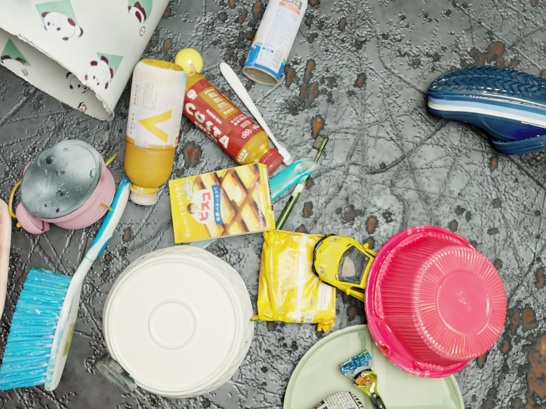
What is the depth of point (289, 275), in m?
0.666
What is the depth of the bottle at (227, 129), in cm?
71.4
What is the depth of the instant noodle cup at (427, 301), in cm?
63.5
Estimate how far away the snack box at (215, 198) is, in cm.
69.1
